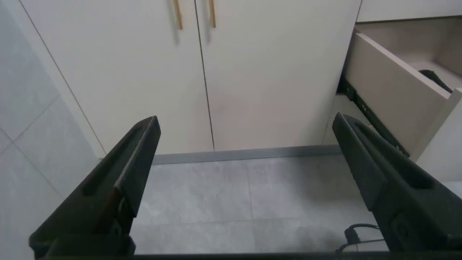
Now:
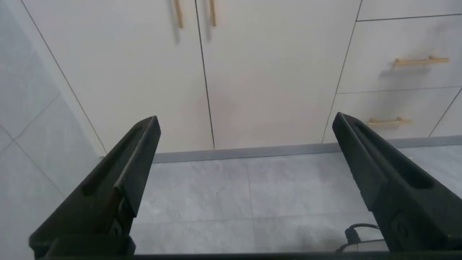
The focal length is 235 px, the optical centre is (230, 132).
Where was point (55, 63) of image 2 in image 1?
[55, 64]
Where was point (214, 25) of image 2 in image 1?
[213, 26]
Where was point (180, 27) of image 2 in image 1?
[180, 28]
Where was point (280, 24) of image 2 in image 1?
[280, 25]
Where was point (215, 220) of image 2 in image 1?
[215, 222]
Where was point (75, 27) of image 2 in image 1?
[74, 28]
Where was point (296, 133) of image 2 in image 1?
[295, 134]
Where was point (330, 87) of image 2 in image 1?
[330, 89]
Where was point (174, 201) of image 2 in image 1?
[173, 203]
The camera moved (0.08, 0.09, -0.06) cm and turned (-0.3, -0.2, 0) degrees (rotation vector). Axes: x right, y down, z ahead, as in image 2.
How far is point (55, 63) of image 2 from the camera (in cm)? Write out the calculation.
In image 1: (55, 64)
Lens distortion: small
Corrected for the turn = (55, 64) rotated by (0.3, 0.2, 0) degrees = (56, 63)
Shift in x = 56 - 55 = 1 px, too small to triangulate
Depth by eye ≈ 62.6 cm
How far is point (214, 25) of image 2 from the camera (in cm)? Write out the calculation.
In image 1: (213, 26)
Lens distortion: small
Corrected for the turn = (213, 26) rotated by (0.3, 0.2, 0) degrees = (214, 25)
Shift in x = 214 - 214 = 0 px, too small to triangulate
Depth by eye ≈ 58.7 cm
